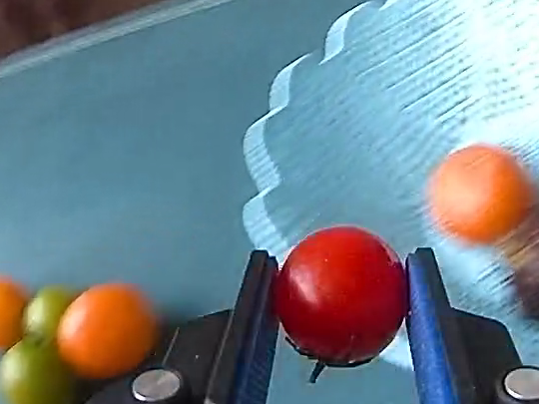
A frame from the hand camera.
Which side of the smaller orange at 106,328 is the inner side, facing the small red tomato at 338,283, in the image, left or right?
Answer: Right.
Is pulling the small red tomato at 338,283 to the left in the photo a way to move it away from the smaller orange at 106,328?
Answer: No.
